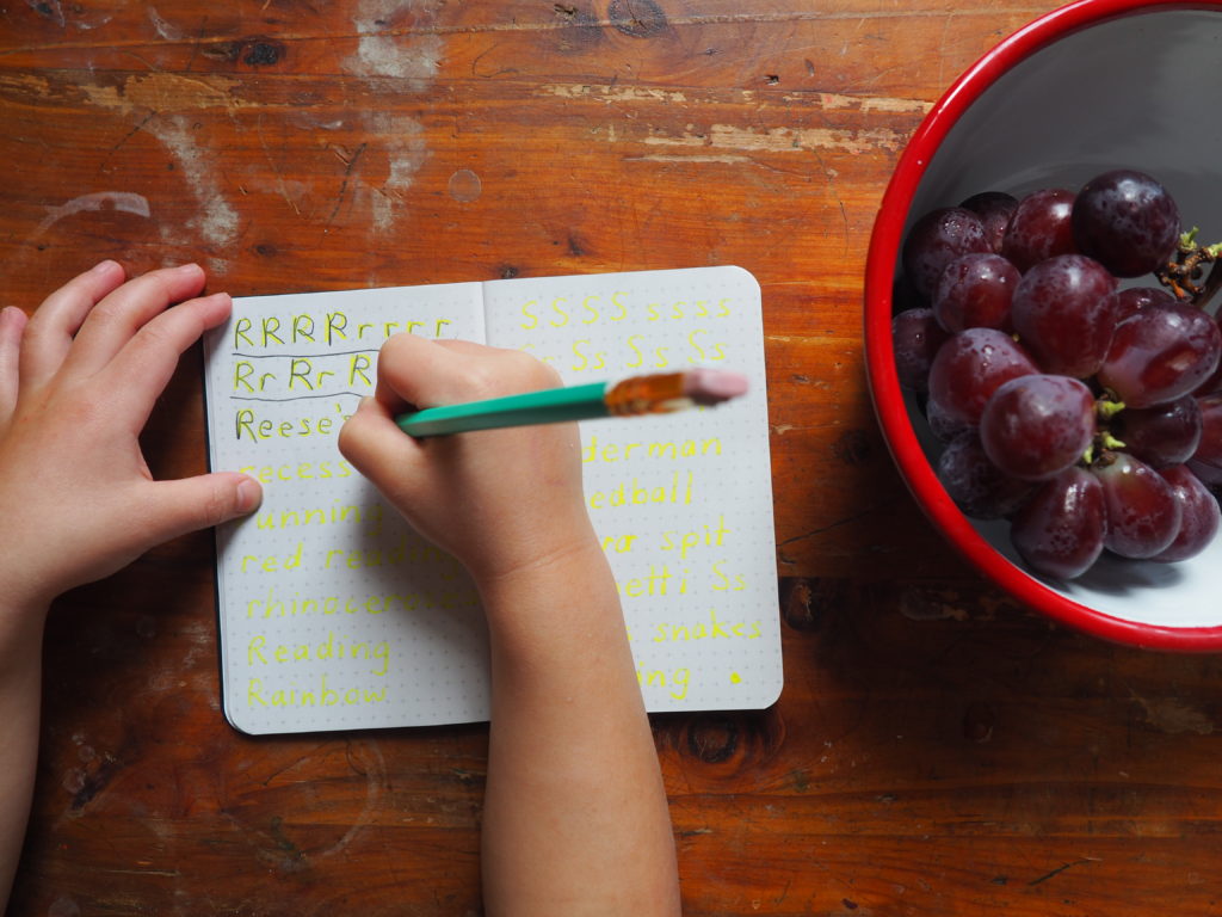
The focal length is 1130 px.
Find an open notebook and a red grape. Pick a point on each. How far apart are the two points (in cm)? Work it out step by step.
Open notebook: pixel (411, 599), depth ≈ 37.5 cm
Red grape: pixel (1066, 314), depth ≈ 27.0 cm
Difference in the image plane ≈ 19.2 cm
Depth difference = 37.5 - 27.0 = 10.5 cm
Distance = sqrt(difference in the image plane^2 + depth difference^2) = sqrt(19.2^2 + 10.5^2) = 21.9 cm
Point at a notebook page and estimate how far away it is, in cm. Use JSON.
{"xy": [329, 525], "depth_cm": 37.5}
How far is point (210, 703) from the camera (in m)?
0.38
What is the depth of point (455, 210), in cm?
37.5
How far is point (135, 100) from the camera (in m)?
0.38
